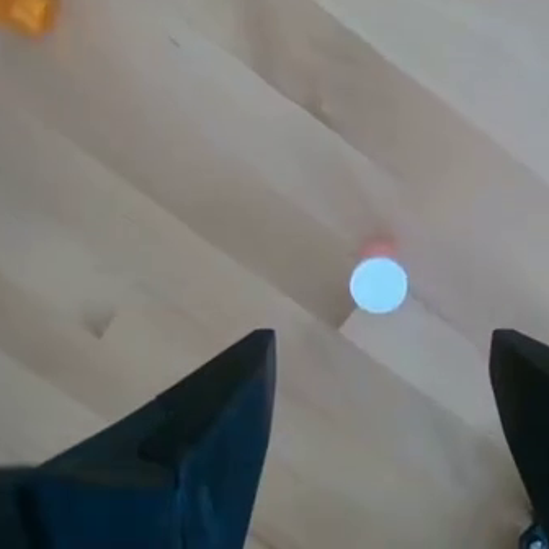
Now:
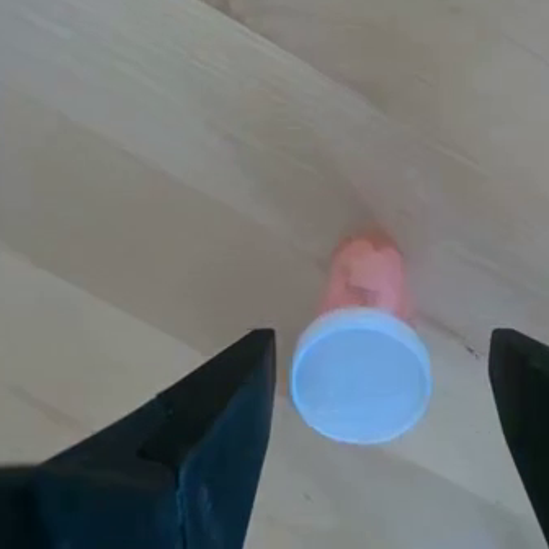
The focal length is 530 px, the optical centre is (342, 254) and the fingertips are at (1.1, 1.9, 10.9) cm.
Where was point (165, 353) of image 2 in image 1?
[264, 295]
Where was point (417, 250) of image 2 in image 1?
[406, 247]
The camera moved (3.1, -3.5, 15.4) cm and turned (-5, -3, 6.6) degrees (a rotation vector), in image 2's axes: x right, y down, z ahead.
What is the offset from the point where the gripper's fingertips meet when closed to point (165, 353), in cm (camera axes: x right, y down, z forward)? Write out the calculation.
Same point in image 1: (264, 295)
Lens distortion: small
With the camera's turn undone = (264, 295) rotated by (5, 3, -6.6) degrees = (295, 256)
Parallax in x = 295 - 165 = 130 px
Pixels from centre = 295 - 342 = -47 px
Depth = (focal length · move right - pixels from centre · move ahead) / parallax = (530 · 3.1 - (-47) · 15.4) / 130 = (1643 - (-723.8)) / 130 = 2366.8 / 130 = 18.2 cm
Right of the camera = (x - centre x) · depth / focal length = (165 - 342) · 18.2 / 530 = -6.1 cm
Down from the camera = (y - centre y) · depth / focal length = (353 - 254) · 18.2 / 530 = 3.4 cm
From the fingertips = (right, down, depth) - fingertips = (-6.1, 3.4, 18.2) - (1.1, 1.9, 10.9) = (-7.2, 1.5, 7.3) cm
Between the fingers? no
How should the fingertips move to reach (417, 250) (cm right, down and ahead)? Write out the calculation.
Same point in image 1: (406, 247)
Lens distortion: small
With the camera's turn undone = (406, 247) rotated by (5, 3, -6.6) degrees = (431, 191)
Parallax in y = 191 - 250 = -59 px
Pixels from centre = 191 - 254 = -63 px
Depth = (focal length · move down - pixels from centre · move ahead) / parallax = (530 · (-3.5) - (-63) · 15.4) / (-59) = (-1855 - (-970.2)) / (-59) = -884.8 / (-59) = 15.0 cm
Right of the camera = (x - centre x) · depth / focal length = (417 - 342) · 15.0 / 530 = 2.1 cm
Down from the camera = (y - centre y) · depth / focal length = (250 - 254) · 15.0 / 530 = -0.1 cm
From the fingertips = (right, down, depth) - fingertips = (2.1, -0.1, 15.0) - (1.1, 1.9, 10.9) = (1.0, -2.0, 4.1) cm
Between the fingers? no
